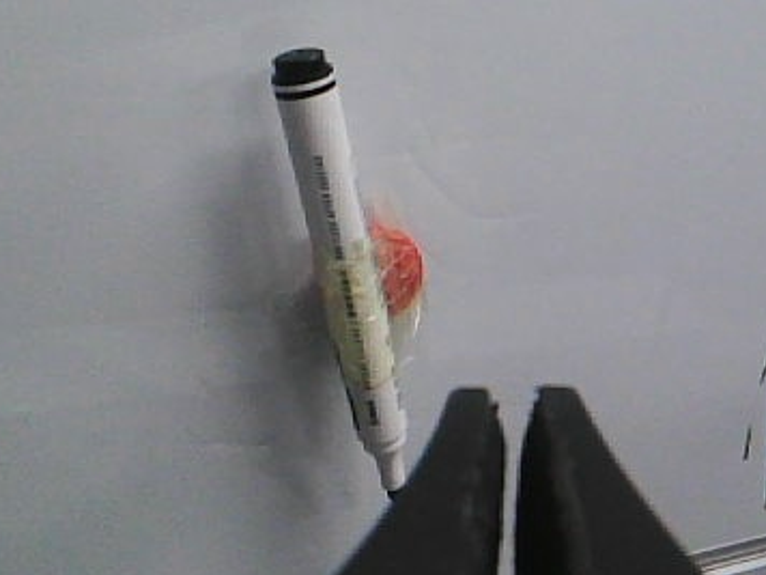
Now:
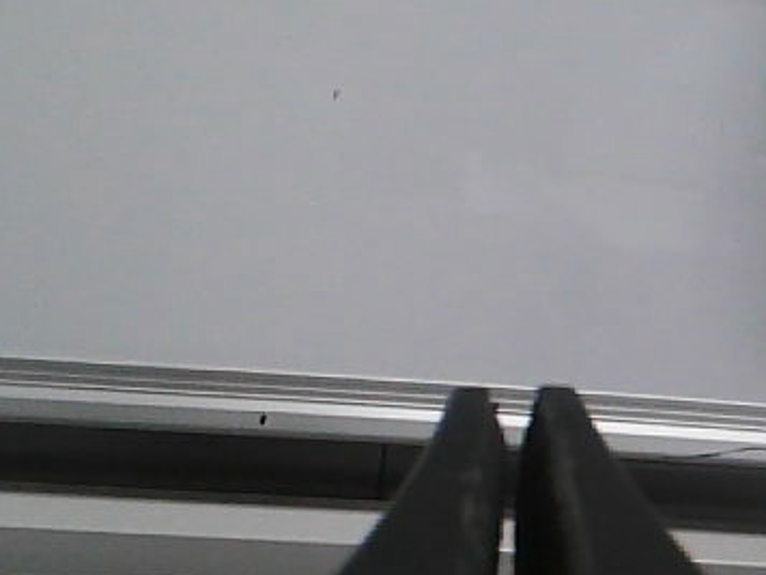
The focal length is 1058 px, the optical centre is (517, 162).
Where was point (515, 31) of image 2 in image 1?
out of view
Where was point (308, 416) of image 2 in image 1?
out of view
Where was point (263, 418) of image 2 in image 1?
out of view
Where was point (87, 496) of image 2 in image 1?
out of view
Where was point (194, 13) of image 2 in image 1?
out of view
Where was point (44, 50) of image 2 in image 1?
out of view
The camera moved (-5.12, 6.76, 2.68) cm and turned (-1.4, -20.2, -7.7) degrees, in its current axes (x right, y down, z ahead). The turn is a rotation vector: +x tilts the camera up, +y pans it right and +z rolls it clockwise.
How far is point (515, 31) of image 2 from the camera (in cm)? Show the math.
Match in image 1: out of view, so can't triangulate
Depth by eye ≈ 26.4 cm
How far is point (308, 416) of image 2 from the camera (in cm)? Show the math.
Match in image 1: out of view, so can't triangulate
Depth by eye ≈ 29.8 cm
